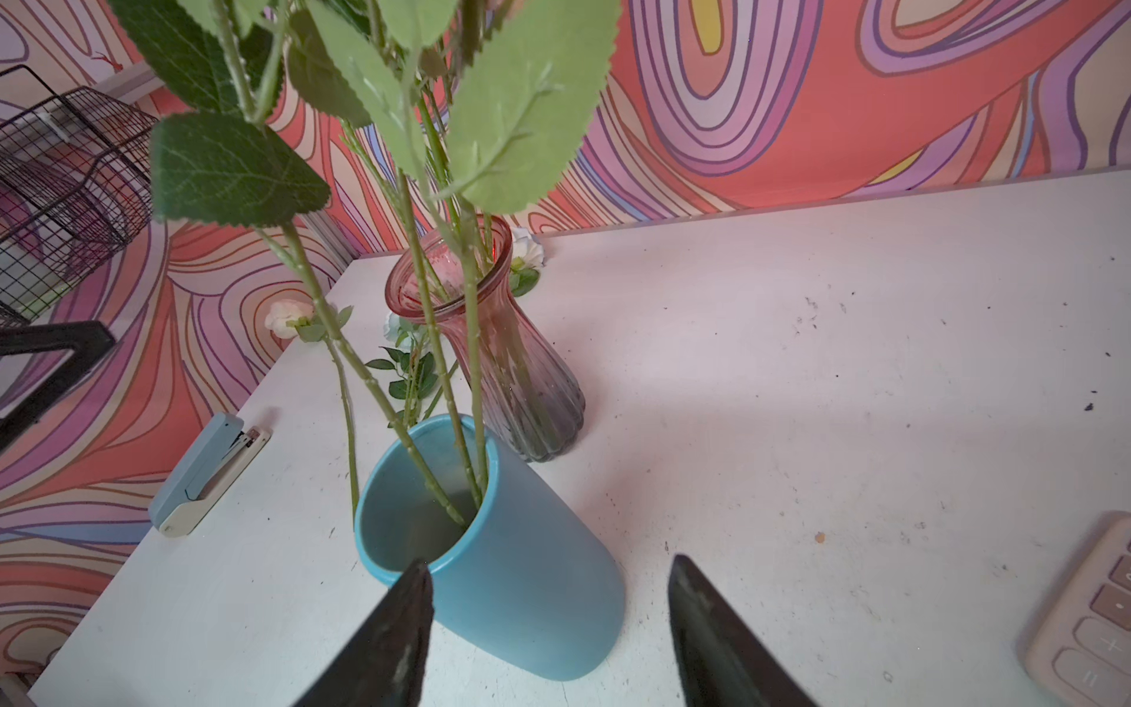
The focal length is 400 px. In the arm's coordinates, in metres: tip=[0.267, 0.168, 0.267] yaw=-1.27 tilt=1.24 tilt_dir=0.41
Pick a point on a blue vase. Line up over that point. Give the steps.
Blue vase: pixel (528, 585)
Going straight down, the gripper lands at: (660, 692)
Offset right in the picture ≈ -0.040 m
Offset up in the picture ≈ 0.025 m
Picture right, in the arm's axes = (cos(yaw), sin(yaw)) = (cos(-1.27), sin(-1.27)) = (0.296, -0.955)
Picture up, in the arm's axes = (-sin(yaw), cos(yaw)) = (0.955, 0.296)
Move = offset right × picture right + offset up × picture up = -0.040 × (0.296, -0.955) + 0.025 × (0.955, 0.296) = (0.012, 0.046) m
Goal = tip + move = (0.267, 0.168) + (0.012, 0.046) = (0.279, 0.214) m
Length of the move = √(0.012² + 0.046²) = 0.048 m
Lined up already (within 0.02 m)? 0.048 ≥ 0.02, so no
